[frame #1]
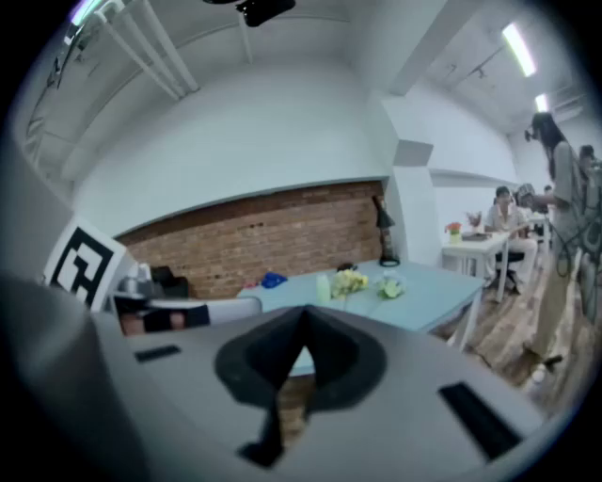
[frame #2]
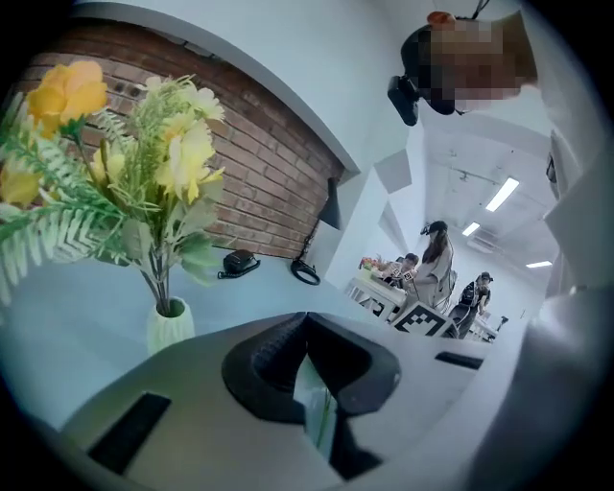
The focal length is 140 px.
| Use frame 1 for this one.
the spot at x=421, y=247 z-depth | 37.2 in |
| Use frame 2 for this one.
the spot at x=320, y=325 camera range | 3.5 in |
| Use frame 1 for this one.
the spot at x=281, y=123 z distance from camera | 37.1 in |
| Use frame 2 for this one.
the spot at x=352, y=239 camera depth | 35.6 in |
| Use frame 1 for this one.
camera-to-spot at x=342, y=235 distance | 43.6 in |
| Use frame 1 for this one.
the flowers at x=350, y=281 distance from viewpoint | 24.7 in |
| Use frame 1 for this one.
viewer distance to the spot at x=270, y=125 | 36.9 in |
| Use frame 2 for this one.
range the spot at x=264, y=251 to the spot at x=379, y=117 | 44.8 in |
